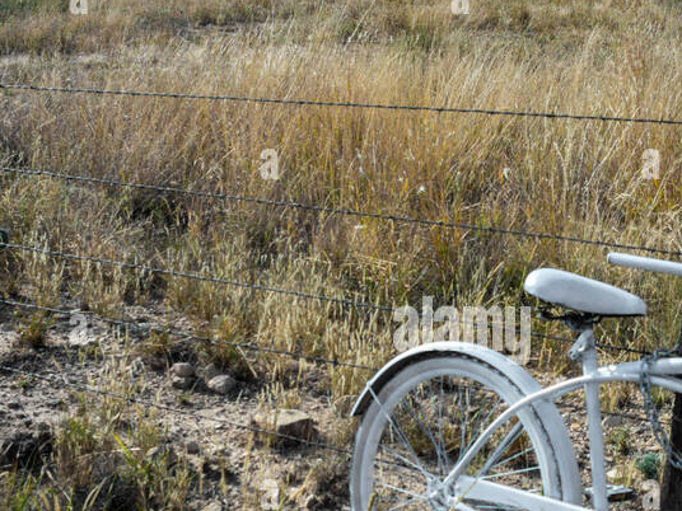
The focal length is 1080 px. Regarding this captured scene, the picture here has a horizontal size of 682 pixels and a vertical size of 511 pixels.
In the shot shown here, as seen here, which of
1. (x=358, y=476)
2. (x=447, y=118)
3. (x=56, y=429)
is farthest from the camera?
(x=447, y=118)

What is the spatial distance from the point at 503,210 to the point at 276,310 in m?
1.45

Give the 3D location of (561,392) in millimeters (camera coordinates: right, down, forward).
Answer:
(582, 358, 2793)

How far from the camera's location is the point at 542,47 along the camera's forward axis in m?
11.5

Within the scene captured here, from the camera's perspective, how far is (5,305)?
5.95 metres

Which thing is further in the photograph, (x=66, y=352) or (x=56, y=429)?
(x=66, y=352)

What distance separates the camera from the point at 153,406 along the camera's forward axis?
14.3ft

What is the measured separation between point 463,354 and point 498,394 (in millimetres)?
155

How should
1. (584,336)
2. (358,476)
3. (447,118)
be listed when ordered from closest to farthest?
(584,336) → (358,476) → (447,118)

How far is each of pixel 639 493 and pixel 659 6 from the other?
40.7 ft

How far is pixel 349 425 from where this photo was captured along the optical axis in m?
4.36

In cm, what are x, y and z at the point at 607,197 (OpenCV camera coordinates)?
(147, -32, 593)

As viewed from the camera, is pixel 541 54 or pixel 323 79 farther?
pixel 541 54

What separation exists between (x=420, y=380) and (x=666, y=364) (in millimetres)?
836

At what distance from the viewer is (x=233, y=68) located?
8136mm

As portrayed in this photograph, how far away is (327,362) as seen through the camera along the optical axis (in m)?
4.92

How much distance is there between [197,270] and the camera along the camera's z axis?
5.89 meters

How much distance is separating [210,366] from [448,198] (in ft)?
5.93

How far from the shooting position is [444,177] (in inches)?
242

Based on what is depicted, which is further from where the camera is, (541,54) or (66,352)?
(541,54)

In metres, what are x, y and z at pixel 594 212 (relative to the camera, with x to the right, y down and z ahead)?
(1.36, -0.23, 5.75)

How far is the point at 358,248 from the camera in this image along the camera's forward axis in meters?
5.66

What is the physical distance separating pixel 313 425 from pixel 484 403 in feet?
3.32
